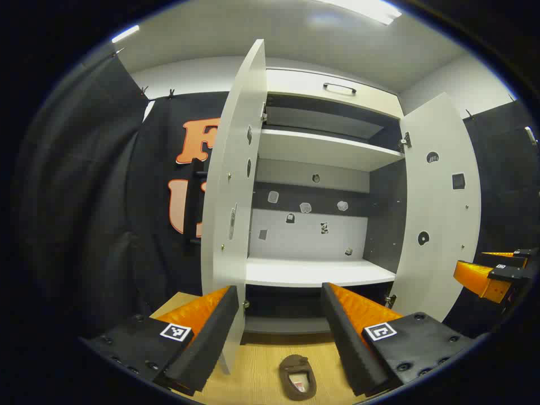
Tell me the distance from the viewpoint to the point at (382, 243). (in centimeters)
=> 53.9 centimeters.
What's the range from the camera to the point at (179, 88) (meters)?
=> 1.069 meters.
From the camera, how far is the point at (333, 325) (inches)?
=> 3.5 inches.
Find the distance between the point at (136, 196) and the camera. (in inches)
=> 36.7 inches.
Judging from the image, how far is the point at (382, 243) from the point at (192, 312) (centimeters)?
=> 64.1 centimeters.
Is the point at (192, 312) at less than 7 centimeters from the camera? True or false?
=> False.
